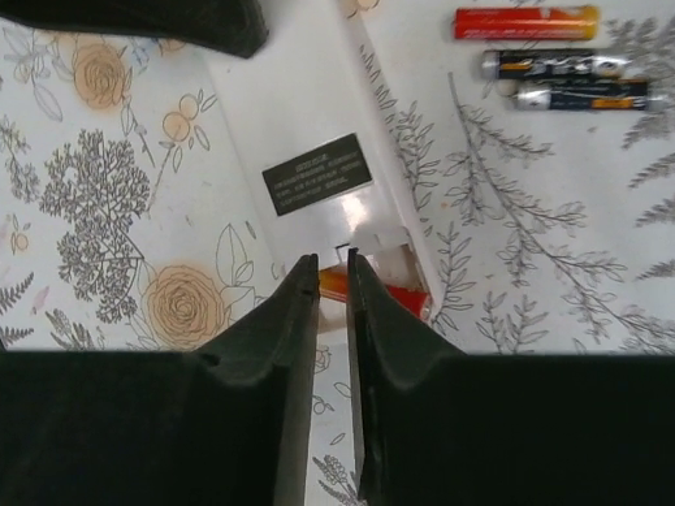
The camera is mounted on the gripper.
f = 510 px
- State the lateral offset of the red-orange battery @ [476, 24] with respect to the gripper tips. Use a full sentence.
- For the fingers to line up with the red-orange battery @ [476, 24], the hand should shift 4.5 cm right.
